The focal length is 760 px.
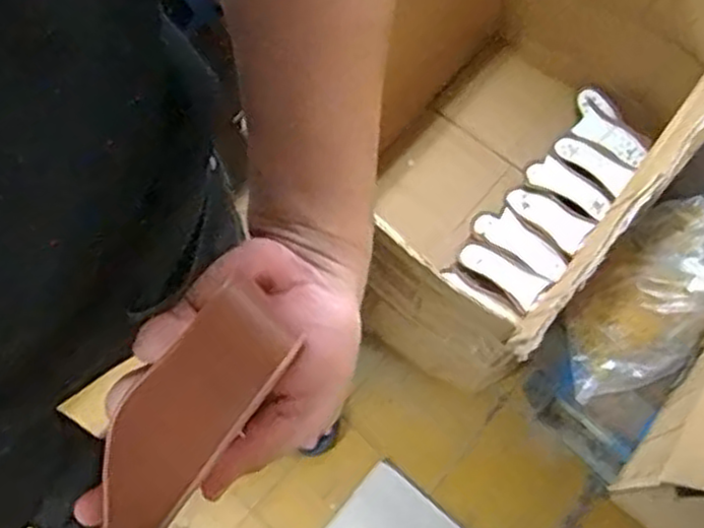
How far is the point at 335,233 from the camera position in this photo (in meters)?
0.414

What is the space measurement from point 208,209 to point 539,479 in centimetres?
89.9

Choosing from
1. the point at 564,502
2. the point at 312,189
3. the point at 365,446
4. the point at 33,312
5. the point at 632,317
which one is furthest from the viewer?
the point at 365,446

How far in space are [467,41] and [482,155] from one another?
0.735 feet

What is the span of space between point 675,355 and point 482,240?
450 millimetres

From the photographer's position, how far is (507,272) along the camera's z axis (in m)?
1.325

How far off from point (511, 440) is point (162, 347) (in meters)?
0.950

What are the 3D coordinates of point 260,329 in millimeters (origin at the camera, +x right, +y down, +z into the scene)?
(-42, 29, 364)

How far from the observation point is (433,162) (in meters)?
1.504

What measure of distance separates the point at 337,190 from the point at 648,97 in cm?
107.0

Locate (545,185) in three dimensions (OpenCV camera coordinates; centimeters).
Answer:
(35.8, -14.7, 137.0)

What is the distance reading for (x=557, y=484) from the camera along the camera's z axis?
3.922ft

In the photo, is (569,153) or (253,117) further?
(569,153)

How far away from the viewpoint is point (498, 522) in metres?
1.228

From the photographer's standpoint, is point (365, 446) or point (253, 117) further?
point (365, 446)

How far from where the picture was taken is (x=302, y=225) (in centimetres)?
41.2

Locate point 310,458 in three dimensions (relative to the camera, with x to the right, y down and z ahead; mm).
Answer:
(-67, 325, 1340)

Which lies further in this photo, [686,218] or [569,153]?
[569,153]

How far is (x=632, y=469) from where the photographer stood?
3.026ft

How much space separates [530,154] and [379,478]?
63.5 cm

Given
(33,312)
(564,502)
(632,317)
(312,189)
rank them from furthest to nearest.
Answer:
1. (564,502)
2. (632,317)
3. (33,312)
4. (312,189)

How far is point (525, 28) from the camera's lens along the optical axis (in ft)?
4.337

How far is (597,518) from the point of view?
4.330ft
